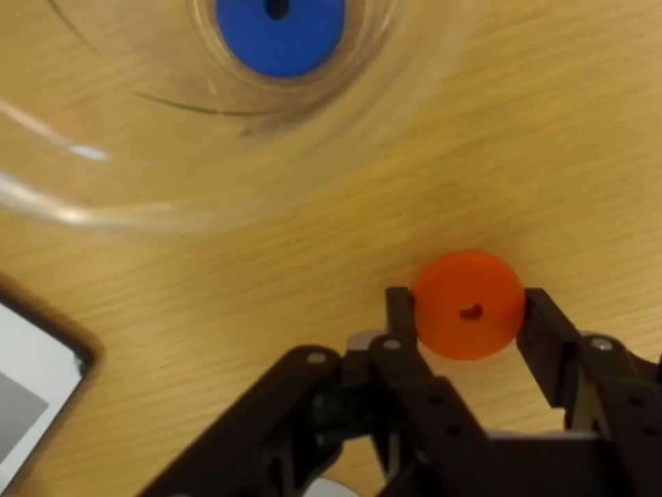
Q: how far is pixel (655, 464) from the orange disc seen at (463, 289) in real life
Use centimetres.
A: approx. 9.6 cm
